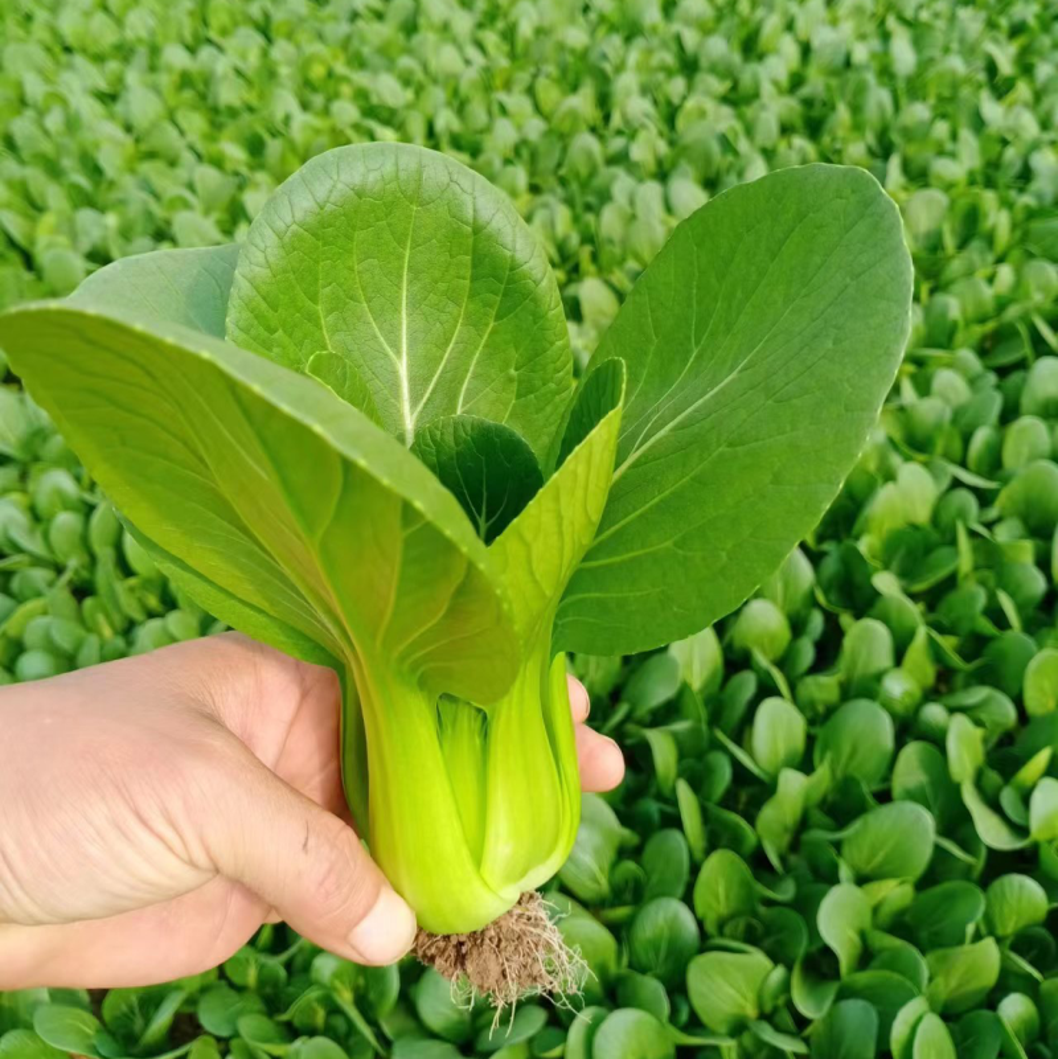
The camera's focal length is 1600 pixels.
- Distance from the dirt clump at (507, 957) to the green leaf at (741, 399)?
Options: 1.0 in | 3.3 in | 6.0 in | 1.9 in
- 6.0 in
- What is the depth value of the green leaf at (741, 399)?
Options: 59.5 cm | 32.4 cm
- 32.4 cm
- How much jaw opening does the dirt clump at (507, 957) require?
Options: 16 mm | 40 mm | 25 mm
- 40 mm
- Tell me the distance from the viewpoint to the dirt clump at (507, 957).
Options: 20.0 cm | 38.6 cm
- 38.6 cm
